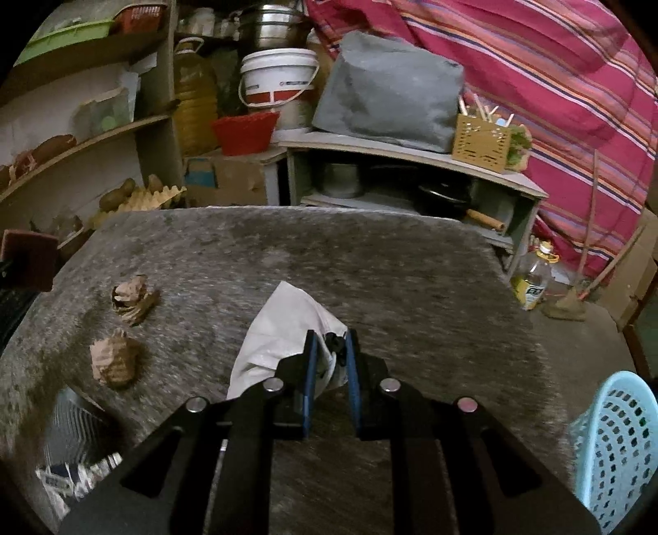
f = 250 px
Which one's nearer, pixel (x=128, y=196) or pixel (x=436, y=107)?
pixel (x=436, y=107)

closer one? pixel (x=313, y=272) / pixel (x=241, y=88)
pixel (x=313, y=272)

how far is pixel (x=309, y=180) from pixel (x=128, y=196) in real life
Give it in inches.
26.2 in

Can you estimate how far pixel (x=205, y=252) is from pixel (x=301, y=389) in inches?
10.9 in

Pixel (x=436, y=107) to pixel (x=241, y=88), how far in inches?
28.9 in

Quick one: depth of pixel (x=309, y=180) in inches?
32.0 in

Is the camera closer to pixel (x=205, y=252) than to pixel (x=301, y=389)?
no

